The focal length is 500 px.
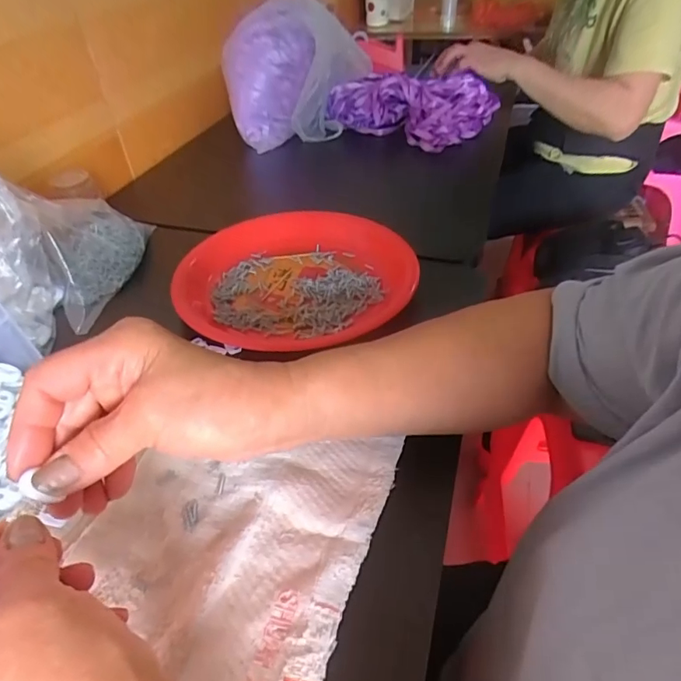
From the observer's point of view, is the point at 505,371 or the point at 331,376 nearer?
the point at 331,376

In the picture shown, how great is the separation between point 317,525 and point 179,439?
0.362ft

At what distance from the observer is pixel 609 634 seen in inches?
8.07

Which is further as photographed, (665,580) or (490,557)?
(490,557)

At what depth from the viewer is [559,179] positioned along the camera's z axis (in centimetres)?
113.0

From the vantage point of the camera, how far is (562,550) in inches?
10.87

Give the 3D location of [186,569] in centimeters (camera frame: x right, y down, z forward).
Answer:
(-8.8, 13.1, 28.1)

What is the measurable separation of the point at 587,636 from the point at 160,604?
0.703ft

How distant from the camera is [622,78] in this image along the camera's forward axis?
945mm

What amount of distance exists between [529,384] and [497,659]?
16.2 cm

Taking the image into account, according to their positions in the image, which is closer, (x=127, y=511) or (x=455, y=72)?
(x=127, y=511)

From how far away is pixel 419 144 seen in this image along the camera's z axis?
2.551ft

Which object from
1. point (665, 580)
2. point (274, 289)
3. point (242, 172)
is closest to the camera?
point (665, 580)

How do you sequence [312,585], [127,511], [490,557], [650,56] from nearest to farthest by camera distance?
[312,585]
[127,511]
[650,56]
[490,557]

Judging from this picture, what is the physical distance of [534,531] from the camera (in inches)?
13.15

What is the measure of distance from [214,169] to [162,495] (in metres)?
0.66

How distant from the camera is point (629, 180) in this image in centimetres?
112.7

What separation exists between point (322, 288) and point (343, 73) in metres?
0.51

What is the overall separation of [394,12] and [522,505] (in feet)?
5.13

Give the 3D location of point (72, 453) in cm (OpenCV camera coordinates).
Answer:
(-12.5, 5.3, 23.1)

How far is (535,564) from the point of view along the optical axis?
0.979 feet

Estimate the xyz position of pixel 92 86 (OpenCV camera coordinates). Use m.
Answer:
(-0.305, -0.311, 0.623)

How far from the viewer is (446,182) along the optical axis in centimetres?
84.1
